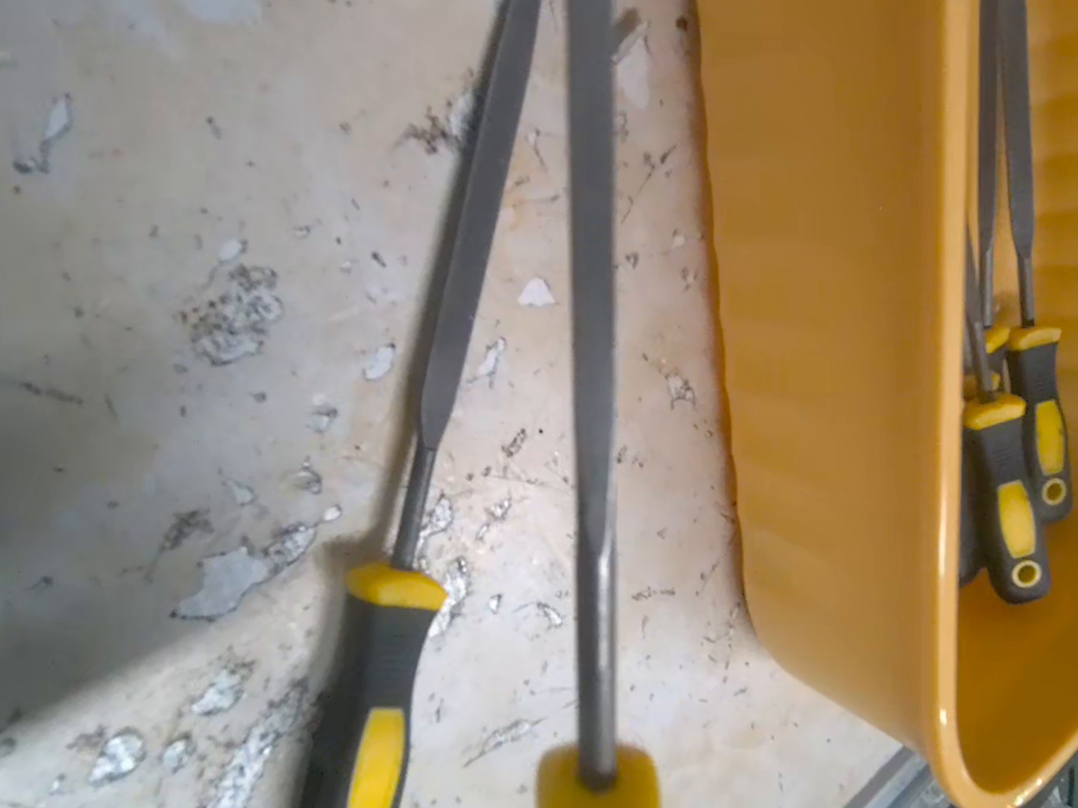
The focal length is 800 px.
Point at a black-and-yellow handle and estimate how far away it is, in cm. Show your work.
Pixel: (357, 760)
Edges: (313, 737), (407, 758)
Size in pixels = sqrt((407 - 313)^2 + (758 - 737)^2) = 96 px
Physical size: about 1.7 cm
Depth = focal length * physical size / size in pixels = 800 * 1.7 / 96 = 14.2 cm
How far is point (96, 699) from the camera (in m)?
0.122
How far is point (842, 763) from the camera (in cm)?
26.4
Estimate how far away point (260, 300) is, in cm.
12.7
